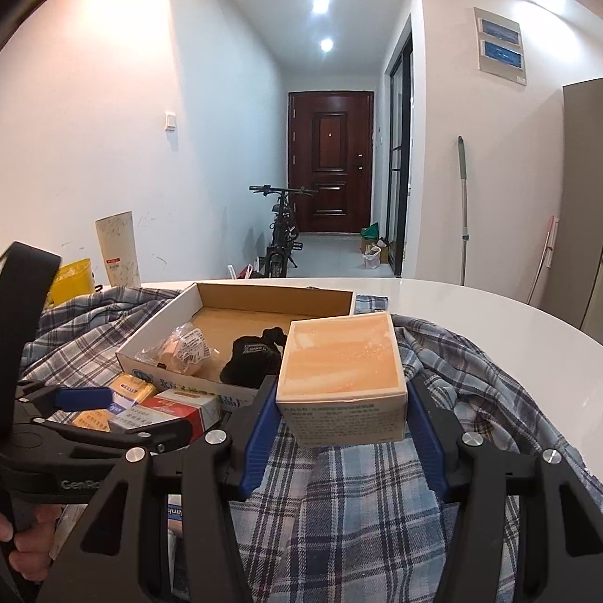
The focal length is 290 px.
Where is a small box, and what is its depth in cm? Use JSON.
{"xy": [340, 381], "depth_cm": 10.7}
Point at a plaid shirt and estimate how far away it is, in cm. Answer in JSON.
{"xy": [337, 522], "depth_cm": 14.2}
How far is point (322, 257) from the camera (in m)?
3.126
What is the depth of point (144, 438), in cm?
10.8
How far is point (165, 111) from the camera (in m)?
0.911
